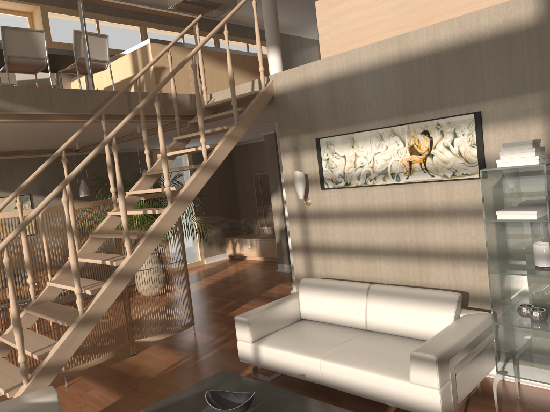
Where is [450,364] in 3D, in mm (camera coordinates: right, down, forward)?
(1047, 945, 2835)

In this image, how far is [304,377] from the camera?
3.47 metres

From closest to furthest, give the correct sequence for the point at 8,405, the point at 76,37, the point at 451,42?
the point at 8,405
the point at 451,42
the point at 76,37

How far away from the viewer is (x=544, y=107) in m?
3.16

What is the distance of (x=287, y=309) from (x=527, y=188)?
6.99 ft

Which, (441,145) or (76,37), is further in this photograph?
(76,37)

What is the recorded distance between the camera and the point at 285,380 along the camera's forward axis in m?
3.94

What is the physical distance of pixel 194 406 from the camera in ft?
9.96

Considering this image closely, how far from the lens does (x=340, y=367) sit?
3226 millimetres

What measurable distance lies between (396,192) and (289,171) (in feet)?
3.94

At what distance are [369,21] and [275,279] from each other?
179 inches

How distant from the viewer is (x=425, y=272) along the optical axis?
3.92m

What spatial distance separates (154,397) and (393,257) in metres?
2.32

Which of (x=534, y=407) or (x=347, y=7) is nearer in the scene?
(x=534, y=407)

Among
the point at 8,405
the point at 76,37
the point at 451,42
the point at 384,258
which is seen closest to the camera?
the point at 8,405

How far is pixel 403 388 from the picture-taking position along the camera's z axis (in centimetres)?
290

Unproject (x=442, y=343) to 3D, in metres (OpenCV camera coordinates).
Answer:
(1.02, 0.83, 2.89)

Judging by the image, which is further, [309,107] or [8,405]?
[309,107]

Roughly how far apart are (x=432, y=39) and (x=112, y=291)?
306 cm

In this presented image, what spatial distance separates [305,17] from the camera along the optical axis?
35.2 feet

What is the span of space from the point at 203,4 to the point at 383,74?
14.2 ft

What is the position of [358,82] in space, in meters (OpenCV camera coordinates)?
(0.72, -1.07, 4.12)

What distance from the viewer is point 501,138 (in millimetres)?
3375
